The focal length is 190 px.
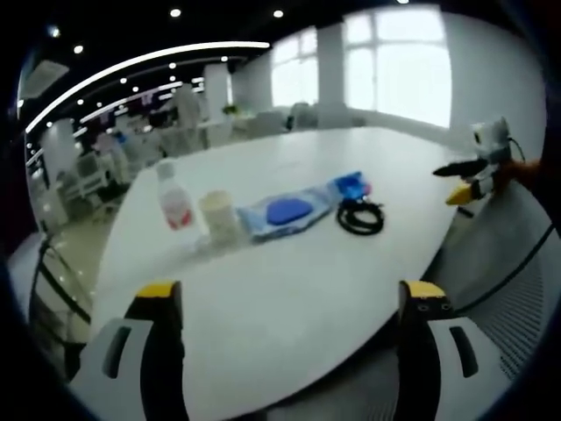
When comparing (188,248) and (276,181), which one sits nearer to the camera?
(188,248)

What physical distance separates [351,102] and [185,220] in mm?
3080

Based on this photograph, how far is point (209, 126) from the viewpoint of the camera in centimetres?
274.4

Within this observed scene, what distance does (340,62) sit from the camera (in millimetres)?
2327

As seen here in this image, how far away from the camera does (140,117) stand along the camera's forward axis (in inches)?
80.73

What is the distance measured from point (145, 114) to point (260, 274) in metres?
3.275

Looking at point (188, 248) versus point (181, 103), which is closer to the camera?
point (188, 248)

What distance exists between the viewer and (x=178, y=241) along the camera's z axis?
34.3 cm

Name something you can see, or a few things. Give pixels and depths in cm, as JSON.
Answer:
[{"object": "worktop", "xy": [289, 281], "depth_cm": 26.6}]

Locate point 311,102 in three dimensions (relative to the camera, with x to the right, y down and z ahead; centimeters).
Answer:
(47.6, -206.7, 329.2)

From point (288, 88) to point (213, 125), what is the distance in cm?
201.2

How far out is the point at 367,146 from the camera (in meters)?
0.978

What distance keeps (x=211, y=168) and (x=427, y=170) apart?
0.955 meters

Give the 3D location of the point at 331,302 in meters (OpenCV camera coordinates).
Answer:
(0.061, 0.134, 0.230)

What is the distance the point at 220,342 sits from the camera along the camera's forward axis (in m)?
0.176

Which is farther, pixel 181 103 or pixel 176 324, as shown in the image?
pixel 181 103

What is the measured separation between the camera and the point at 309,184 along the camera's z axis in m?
0.557

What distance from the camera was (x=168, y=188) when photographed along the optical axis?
253 millimetres
